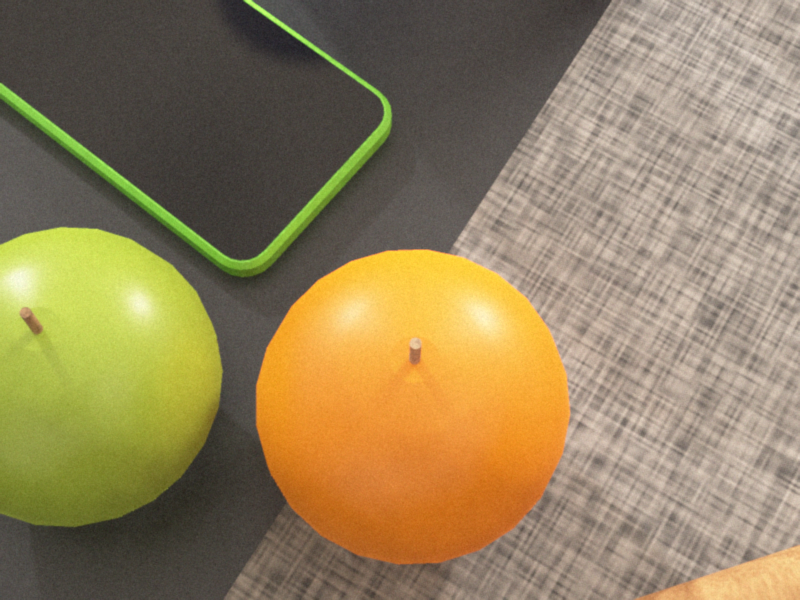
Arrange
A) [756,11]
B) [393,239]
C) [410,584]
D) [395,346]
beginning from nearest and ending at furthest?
1. [395,346]
2. [410,584]
3. [393,239]
4. [756,11]

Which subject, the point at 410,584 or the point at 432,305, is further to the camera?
the point at 410,584

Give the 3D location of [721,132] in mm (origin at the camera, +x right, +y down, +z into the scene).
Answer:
(93, -49, 380)

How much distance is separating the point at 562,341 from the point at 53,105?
15.9cm

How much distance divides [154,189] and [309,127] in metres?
0.05

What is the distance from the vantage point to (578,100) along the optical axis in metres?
0.38

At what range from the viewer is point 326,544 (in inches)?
13.19

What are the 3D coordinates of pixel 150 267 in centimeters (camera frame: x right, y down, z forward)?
(-5.8, -0.8, 30.5)

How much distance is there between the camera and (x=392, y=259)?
30.1 centimetres

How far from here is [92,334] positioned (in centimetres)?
28.7

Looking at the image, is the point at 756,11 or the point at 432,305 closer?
the point at 432,305

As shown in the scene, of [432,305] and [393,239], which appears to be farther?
[393,239]

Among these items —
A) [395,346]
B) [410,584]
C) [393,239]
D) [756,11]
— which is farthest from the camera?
[756,11]

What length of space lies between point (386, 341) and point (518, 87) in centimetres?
13.1

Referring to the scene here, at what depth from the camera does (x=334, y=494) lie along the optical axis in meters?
0.28

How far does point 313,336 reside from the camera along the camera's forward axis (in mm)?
289

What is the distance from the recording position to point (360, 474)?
28.0 cm

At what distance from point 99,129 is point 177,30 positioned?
0.126 feet

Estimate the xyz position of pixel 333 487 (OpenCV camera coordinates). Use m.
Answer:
(-0.014, 0.041, 0.284)

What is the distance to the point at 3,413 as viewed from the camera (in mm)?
283

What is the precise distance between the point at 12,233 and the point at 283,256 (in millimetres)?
77

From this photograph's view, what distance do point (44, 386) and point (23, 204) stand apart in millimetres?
103

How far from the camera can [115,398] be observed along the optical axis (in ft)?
0.94
